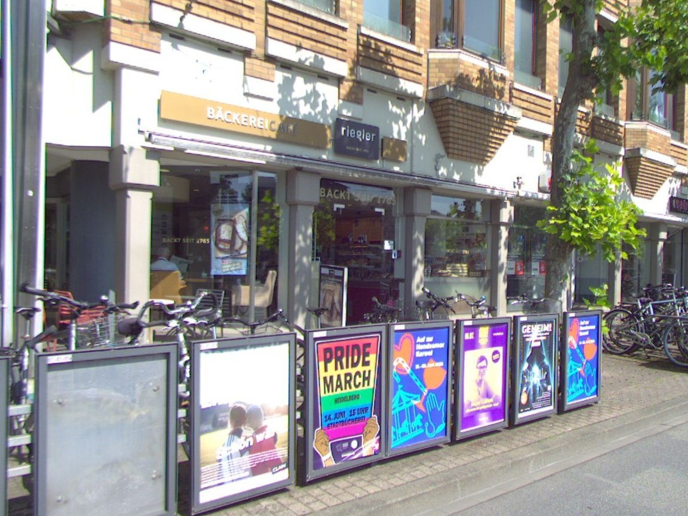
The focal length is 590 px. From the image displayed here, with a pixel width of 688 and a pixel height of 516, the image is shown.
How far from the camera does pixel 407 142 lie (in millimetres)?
10550

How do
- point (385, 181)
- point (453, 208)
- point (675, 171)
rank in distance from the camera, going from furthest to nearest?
point (675, 171), point (453, 208), point (385, 181)

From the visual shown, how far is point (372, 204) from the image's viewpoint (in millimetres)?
12546

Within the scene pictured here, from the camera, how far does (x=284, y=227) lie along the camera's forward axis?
30.8ft

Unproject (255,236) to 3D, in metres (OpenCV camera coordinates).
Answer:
(-1.31, -0.30, 8.85)

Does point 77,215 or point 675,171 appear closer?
point 77,215

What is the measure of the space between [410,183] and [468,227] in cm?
279

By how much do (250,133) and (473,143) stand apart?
15.4 feet

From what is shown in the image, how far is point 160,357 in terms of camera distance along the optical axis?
7.86 metres

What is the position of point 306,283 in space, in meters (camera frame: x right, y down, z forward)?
(-0.57, 0.38, 9.17)

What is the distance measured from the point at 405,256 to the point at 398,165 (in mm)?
1616

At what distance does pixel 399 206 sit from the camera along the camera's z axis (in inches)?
426

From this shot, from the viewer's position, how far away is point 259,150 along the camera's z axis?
8443 mm

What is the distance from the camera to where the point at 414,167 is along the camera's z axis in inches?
416

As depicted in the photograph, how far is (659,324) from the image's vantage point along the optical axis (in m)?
10.1

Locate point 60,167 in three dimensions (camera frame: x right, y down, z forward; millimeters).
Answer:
(-4463, -1374, 9644)

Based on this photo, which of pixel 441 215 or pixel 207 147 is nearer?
pixel 207 147

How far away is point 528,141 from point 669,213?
6270 mm

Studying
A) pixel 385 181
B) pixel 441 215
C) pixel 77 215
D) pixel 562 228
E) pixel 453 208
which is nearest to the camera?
pixel 562 228

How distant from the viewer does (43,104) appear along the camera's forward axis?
22.3 ft

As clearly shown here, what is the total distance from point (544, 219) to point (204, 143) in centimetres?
466

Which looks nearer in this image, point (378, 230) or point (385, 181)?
point (385, 181)

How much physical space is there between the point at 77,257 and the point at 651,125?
13994mm
